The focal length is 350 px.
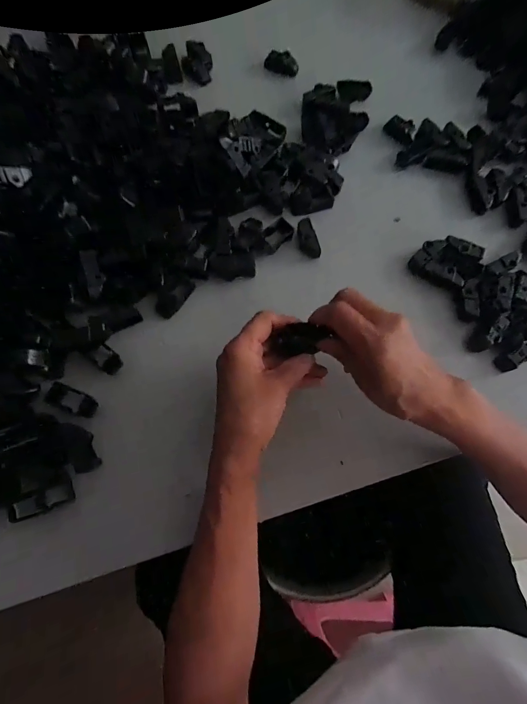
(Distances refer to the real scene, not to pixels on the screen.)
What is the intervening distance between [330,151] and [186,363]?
0.31 meters

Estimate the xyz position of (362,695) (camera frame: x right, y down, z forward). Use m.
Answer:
(0.065, 0.225, 0.232)

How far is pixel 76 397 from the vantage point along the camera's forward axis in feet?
1.13

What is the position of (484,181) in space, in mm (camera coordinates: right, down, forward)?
(262, -202, 422)

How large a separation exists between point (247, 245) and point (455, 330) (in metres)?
0.24

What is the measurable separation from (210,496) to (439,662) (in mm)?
187

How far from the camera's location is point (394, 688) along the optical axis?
0.23 meters

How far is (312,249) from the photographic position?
1.299 ft

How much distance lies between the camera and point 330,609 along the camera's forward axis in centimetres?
69.5

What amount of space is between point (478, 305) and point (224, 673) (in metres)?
0.40

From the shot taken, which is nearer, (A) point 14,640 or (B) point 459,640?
(B) point 459,640

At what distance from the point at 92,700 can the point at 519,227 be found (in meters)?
0.75

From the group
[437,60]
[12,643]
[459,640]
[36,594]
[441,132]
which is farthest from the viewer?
[437,60]

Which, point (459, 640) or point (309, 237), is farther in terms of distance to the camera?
point (309, 237)

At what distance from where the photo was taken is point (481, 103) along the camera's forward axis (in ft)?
1.51

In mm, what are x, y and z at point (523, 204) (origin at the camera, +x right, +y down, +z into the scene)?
(303, -172, 413)

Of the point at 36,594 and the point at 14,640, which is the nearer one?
the point at 36,594

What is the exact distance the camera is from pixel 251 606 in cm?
29.6

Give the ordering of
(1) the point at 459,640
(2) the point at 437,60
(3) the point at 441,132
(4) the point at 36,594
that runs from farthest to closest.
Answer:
(2) the point at 437,60 > (3) the point at 441,132 > (4) the point at 36,594 > (1) the point at 459,640

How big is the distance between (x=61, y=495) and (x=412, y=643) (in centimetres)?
31.3

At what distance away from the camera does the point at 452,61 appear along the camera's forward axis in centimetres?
49.8

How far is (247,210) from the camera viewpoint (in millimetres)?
403

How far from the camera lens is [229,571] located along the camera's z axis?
10.75 inches
